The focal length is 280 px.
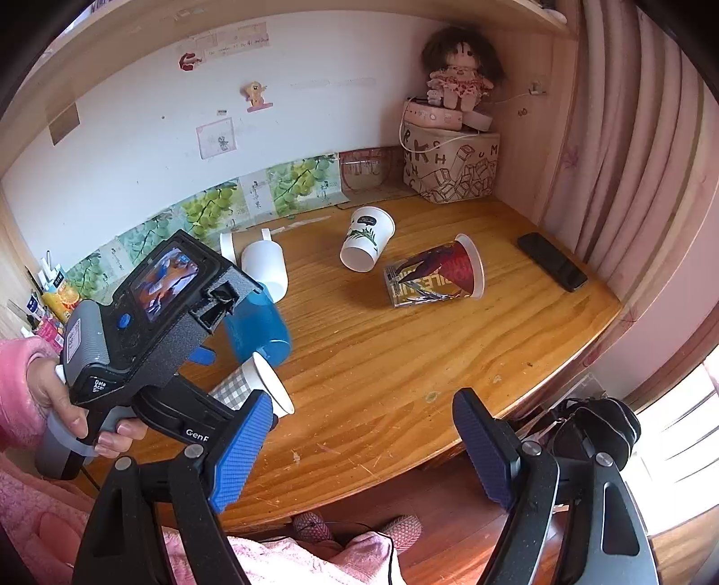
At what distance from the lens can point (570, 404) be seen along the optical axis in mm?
566

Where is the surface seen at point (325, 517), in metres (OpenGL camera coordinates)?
(-0.132, -0.675, -0.759)

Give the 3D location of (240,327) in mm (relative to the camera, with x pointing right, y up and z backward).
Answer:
(-141, -11, -295)

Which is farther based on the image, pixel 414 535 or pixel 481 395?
pixel 414 535

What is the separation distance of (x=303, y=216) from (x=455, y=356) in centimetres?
40.8

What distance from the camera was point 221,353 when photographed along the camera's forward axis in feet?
1.080

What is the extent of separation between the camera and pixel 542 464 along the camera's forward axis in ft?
0.204

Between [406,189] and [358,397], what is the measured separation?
0.504 m

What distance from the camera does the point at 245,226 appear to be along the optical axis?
0.529 meters

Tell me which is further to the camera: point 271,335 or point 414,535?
point 414,535

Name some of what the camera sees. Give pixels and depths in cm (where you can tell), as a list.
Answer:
- phone (552, 267): 40.4 cm
- cup (255, 383)
- printed box (451, 168): 49.1 cm

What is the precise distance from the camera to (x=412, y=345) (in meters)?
0.329

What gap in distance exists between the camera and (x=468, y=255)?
0.312m

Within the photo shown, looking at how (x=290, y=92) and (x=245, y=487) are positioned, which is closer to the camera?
(x=245, y=487)

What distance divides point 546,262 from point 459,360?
277 mm

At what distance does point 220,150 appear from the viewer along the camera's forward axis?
40.9 centimetres

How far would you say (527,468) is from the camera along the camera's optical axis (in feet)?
0.209

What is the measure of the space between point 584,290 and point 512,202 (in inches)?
11.22
